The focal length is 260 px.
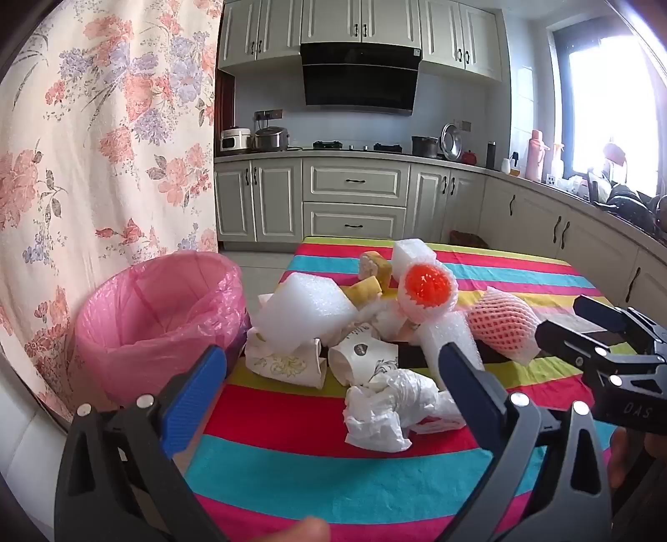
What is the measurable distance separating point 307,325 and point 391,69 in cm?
212.2

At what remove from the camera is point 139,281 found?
0.336m

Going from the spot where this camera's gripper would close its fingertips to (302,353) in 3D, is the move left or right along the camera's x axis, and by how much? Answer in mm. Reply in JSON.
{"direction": "left", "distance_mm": 28}

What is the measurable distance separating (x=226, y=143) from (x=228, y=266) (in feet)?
6.260

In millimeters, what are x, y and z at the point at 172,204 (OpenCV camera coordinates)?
(-354, -156, 479)

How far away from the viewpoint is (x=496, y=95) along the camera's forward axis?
4.765ft

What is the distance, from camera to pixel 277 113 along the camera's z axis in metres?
1.974

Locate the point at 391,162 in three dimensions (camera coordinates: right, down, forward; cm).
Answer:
(41.1, -76.3, 161.3)

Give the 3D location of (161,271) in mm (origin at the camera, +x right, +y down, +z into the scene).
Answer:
(-283, -5, 359)

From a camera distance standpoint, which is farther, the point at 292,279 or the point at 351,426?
the point at 292,279

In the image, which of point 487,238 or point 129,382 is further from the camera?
point 487,238

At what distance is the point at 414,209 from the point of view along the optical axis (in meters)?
1.744

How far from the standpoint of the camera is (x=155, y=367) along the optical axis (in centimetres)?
18.8

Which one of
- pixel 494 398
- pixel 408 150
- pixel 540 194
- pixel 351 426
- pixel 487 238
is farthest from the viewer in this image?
pixel 408 150

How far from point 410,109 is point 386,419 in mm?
2274

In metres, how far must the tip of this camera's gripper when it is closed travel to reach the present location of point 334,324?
0.108

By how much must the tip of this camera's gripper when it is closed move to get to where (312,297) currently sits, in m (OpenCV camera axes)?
(-0.016, -0.015, 0.087)

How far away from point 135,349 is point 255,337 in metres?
0.129

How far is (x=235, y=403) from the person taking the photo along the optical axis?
0.750 ft

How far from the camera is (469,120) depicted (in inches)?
70.74

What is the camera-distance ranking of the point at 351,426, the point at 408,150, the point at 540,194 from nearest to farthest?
1. the point at 351,426
2. the point at 540,194
3. the point at 408,150

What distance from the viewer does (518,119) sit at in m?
1.323

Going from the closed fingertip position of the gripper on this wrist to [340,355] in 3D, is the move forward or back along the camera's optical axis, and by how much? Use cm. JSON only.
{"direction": "forward", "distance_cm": 10.6}

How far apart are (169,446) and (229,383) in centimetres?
21.6

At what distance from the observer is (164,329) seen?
1.293ft

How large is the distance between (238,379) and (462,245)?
1.669 metres

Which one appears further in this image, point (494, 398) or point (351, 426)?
point (351, 426)
